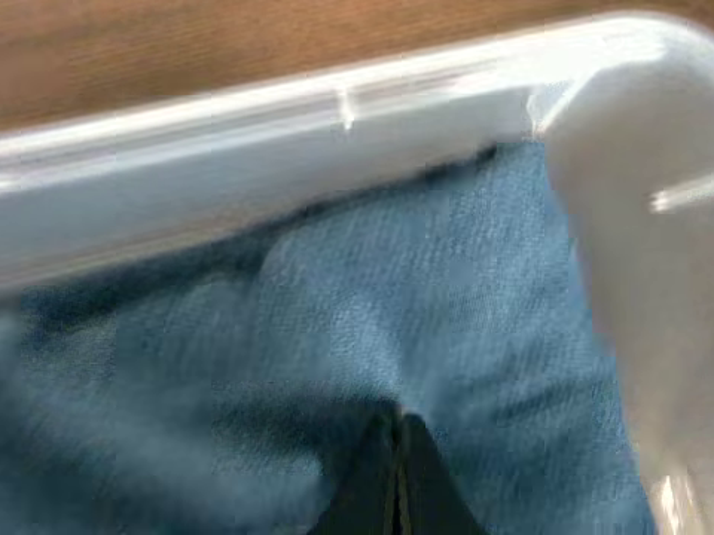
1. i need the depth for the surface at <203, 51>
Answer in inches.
approximately 8.5 inches
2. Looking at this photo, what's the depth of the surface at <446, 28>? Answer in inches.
approximately 8.4 inches
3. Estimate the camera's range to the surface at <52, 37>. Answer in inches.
approximately 8.5 inches
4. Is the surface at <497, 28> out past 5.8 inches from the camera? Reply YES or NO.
YES
